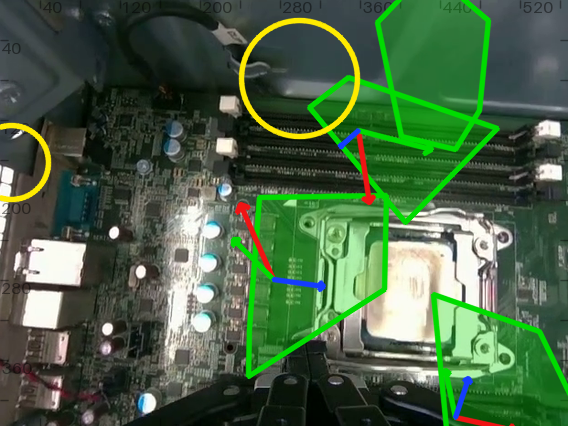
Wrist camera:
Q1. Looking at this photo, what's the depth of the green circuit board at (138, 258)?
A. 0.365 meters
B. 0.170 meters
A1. B

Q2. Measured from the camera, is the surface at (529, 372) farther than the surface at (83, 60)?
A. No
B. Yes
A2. B

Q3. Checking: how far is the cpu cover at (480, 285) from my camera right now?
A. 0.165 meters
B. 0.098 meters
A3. A

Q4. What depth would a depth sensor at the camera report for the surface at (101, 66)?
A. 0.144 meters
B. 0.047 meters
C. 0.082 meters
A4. A

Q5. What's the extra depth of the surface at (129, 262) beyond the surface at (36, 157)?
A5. 0.023 meters

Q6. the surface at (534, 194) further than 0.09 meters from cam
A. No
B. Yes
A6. B

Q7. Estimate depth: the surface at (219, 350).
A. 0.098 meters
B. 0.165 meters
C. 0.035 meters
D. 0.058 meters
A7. B

